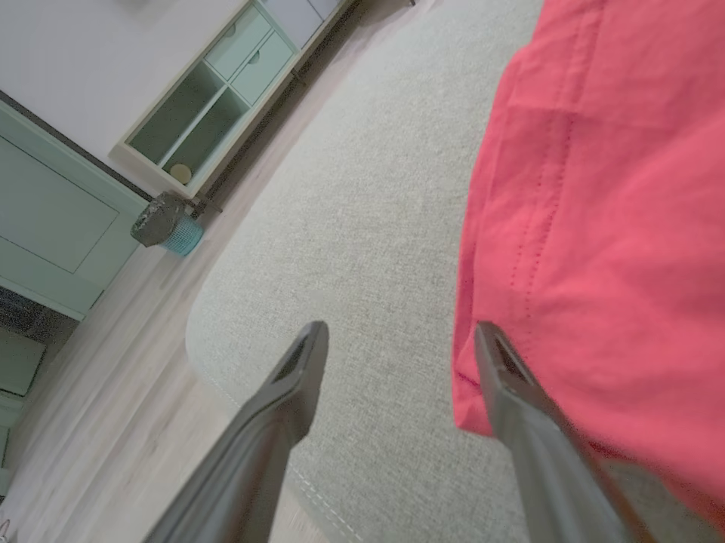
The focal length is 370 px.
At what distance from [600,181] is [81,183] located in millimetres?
3314

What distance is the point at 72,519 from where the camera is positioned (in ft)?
4.500

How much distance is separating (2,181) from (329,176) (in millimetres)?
3144

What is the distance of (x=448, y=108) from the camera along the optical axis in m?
0.242

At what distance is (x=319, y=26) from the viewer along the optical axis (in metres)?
2.155

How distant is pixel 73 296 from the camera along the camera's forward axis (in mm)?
2767

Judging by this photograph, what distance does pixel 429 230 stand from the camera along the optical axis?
19.3 centimetres

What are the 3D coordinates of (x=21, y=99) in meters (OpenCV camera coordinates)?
(-1.498, -0.755, 1.765)

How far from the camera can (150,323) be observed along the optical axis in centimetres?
184.1

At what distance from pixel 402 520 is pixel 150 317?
2036 mm

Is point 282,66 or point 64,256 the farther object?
point 64,256

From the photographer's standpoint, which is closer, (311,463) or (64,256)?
(311,463)

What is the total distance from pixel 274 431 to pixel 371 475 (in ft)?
0.352

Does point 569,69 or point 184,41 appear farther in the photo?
point 184,41

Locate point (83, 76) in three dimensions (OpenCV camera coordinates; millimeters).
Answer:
(-1288, -902, 1865)

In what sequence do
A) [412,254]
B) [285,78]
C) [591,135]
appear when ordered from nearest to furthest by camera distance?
[591,135] < [412,254] < [285,78]

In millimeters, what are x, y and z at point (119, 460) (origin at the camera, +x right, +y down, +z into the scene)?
(-872, 680, 1348)

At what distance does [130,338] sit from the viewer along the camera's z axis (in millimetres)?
1931

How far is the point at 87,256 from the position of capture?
2788mm

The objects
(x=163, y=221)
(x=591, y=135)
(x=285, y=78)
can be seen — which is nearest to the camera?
(x=591, y=135)

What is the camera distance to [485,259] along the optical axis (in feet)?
0.378

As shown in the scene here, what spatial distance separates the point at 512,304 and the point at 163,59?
2447 millimetres

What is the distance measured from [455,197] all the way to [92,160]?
2.271 meters
